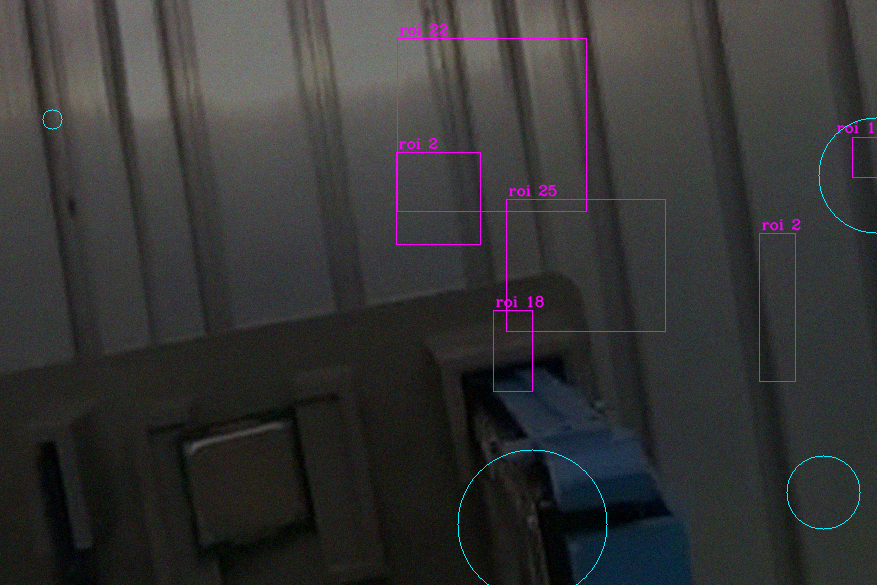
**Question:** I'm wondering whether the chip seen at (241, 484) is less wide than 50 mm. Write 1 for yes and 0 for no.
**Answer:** 1

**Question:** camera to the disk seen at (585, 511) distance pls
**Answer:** approximately 213 mm

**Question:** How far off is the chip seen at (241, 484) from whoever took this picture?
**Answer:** approximately 352 mm

